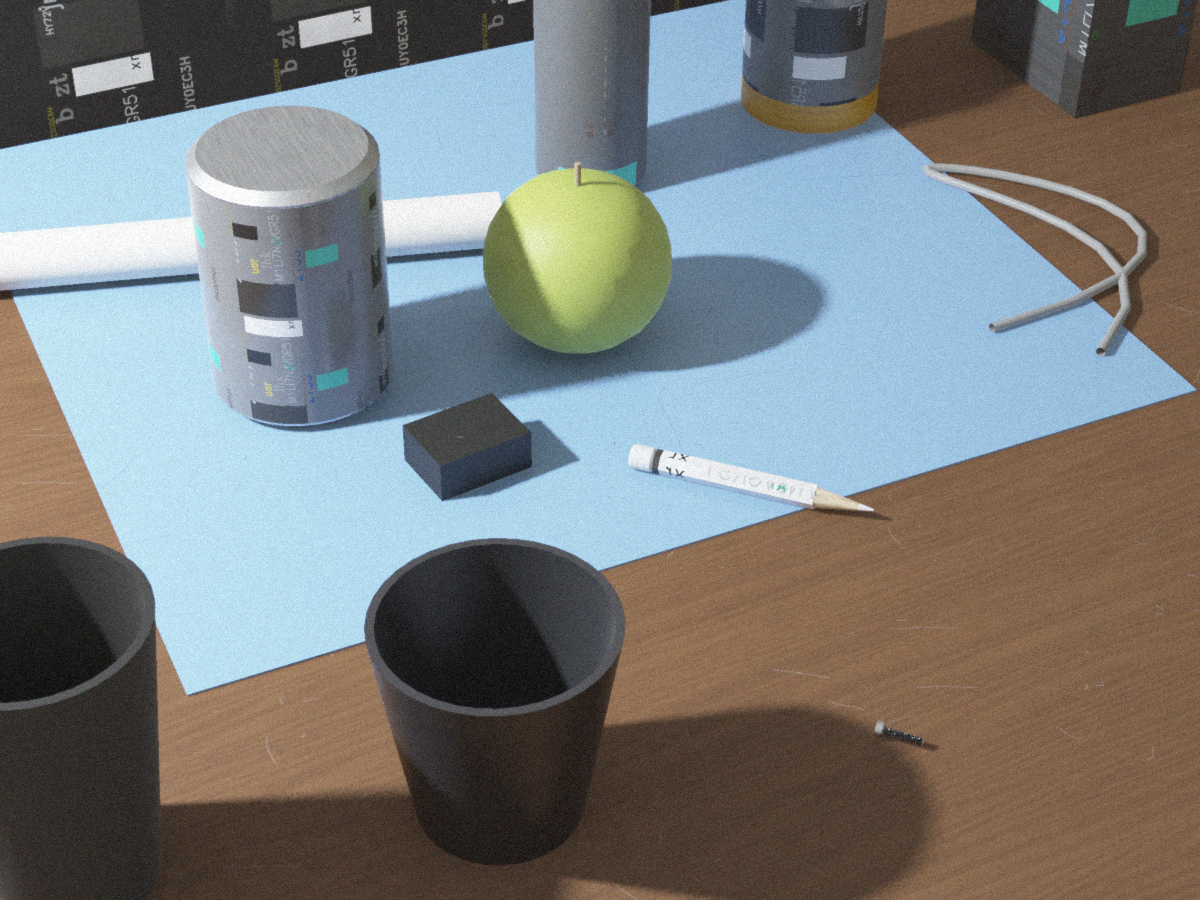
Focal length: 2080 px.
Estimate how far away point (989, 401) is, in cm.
85.7
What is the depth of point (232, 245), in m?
0.785
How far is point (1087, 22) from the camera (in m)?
1.017
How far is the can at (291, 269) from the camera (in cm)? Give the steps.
Physical size ~ 12.7 cm
Opposite edges: (278, 106), (305, 427)
Size in the image = sqrt((305 - 278)**2 + (427 - 106)**2) = 322 px
Distance = focal length * physical size / size in the image = 2080 * 12.7 / 322 = 82.0 cm
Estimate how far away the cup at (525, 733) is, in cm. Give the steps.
Physical size ~ 10.1 cm
Opposite edges: (468, 540), (559, 845)
Size in the image = sqrt((559 - 468)**2 + (845 - 540)**2) = 318 px
Distance = focal length * physical size / size in the image = 2080 * 10.1 / 318 = 66.1 cm
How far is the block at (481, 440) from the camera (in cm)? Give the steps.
Physical size ~ 4.7 cm
Opposite edges: (411, 467), (523, 425)
Size in the image = sqrt((523 - 411)**2 + (467 - 425)**2) = 120 px
Distance = focal length * physical size / size in the image = 2080 * 4.7 / 120 = 81.5 cm
